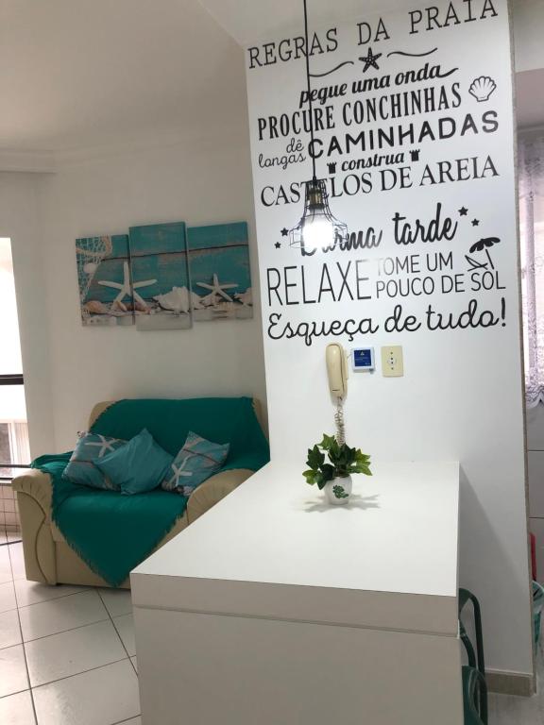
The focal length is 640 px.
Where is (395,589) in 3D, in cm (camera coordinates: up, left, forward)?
(-48, -26, 136)

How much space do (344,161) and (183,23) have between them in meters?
0.85

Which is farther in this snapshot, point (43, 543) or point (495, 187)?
point (43, 543)

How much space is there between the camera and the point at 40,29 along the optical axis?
2.49 m

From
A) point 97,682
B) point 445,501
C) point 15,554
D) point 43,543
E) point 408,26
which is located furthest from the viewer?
point 15,554

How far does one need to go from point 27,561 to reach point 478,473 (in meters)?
2.58

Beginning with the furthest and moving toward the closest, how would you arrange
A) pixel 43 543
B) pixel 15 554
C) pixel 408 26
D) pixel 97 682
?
pixel 15 554, pixel 43 543, pixel 97 682, pixel 408 26

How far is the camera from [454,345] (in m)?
2.30

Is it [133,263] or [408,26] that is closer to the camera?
[408,26]

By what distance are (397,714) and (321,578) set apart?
0.32m

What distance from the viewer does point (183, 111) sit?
11.9 ft

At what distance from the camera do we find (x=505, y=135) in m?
2.17

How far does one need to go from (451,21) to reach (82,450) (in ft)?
9.39

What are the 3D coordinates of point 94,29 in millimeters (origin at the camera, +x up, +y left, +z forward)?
(1307, 695, 2510)

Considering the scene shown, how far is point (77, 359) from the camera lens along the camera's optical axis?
4.45 meters

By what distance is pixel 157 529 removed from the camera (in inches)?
128

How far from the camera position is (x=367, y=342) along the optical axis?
2402 millimetres

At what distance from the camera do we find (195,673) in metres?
1.50

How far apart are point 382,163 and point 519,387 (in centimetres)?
94

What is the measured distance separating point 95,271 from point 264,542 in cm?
307

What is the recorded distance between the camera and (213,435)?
3.80m

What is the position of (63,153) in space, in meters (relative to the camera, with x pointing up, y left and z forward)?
(1.40, 1.39, 4.27)

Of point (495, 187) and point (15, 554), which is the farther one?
point (15, 554)
